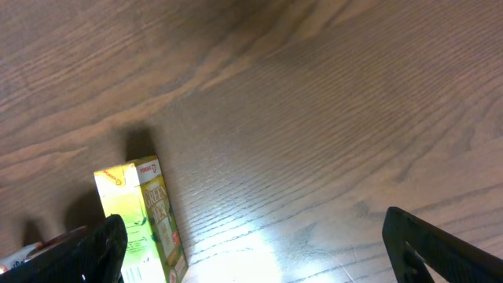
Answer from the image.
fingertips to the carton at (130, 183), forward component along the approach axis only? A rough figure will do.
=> 11 centimeters
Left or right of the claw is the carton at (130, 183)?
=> left
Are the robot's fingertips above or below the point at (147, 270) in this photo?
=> above
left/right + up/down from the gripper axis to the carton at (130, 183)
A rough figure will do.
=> 10 centimeters to the left / 5 centimeters down
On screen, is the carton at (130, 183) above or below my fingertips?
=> above
